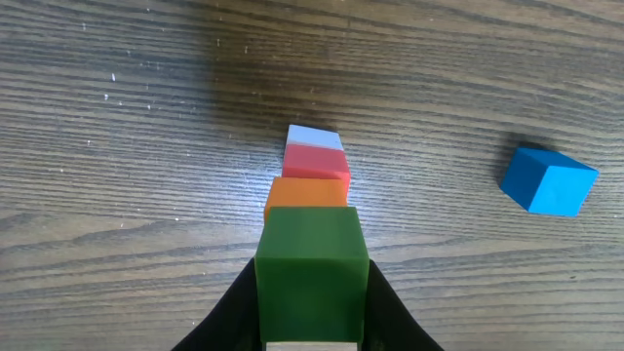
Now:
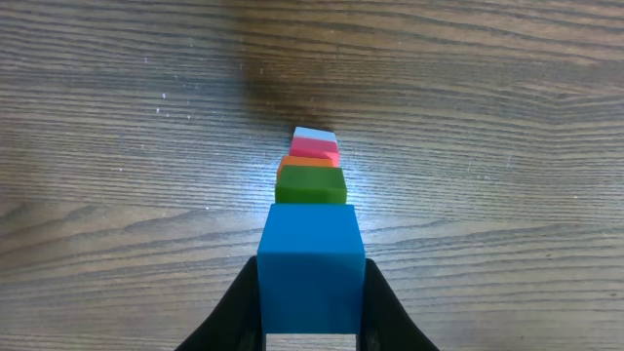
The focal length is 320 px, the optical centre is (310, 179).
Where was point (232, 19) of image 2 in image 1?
out of view
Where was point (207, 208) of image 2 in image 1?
[176, 219]
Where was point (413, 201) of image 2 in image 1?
[428, 216]
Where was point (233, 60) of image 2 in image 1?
[207, 33]
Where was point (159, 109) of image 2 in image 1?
[108, 95]
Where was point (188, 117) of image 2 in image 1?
[148, 107]
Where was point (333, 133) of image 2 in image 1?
[337, 133]
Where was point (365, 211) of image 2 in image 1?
[370, 226]
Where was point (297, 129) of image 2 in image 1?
[292, 127]
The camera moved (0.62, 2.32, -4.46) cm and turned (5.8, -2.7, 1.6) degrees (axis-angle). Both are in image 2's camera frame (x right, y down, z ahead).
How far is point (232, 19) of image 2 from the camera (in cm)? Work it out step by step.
In image 1: out of view, so can't triangulate
Estimated depth ~ 19.1 cm
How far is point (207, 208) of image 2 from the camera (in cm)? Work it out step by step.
In image 1: (176, 219)
Lens distortion: small
Without the rotation = (176, 219) rotated by (-5.8, 2.7, -1.6) degrees = (193, 255)
Disparity in y = 255 - 208 = 47 px
Pixels from centre = 255 - 179 = 76 px
Depth = (focal length * move down - pixels from centre * move ahead) / disparity = (320 * 2.32 - 76 * (-4.46)) / 47 = (742.4 - (-338.96)) / 47 = 1081.36 / 47 = 23.0 cm
